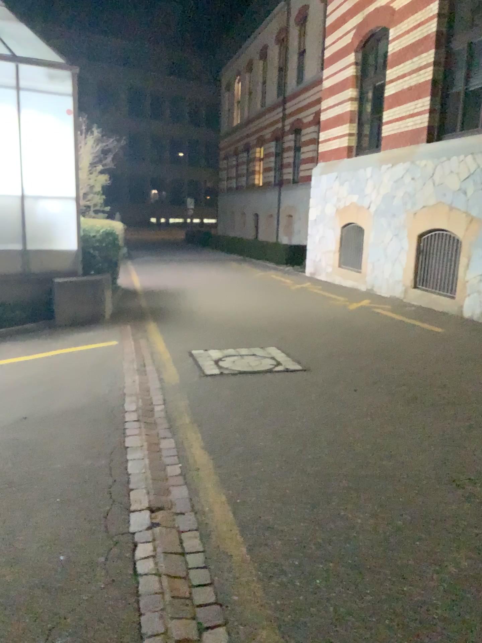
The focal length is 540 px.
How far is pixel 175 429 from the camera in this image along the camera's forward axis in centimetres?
389

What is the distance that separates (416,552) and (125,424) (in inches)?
86.1

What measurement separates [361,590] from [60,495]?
1.66 m

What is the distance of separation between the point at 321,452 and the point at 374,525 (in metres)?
0.88

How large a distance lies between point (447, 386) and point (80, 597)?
3721 mm

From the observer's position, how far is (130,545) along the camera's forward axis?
8.16ft

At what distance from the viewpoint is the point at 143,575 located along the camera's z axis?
7.48 ft

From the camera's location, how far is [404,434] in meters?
3.83

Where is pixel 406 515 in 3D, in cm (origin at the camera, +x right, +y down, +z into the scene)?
(87, 104, 279)

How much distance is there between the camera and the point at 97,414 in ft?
13.4

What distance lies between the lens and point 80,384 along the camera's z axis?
4.77 meters

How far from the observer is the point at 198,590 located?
87.1 inches

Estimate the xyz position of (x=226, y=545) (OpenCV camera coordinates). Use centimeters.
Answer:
(-7, 109, 253)

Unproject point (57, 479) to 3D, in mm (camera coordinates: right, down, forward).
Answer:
(-1055, 957, 3104)

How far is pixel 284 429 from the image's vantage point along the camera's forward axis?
392 cm

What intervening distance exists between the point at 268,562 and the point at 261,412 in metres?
1.90

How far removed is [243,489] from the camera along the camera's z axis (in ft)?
10.0
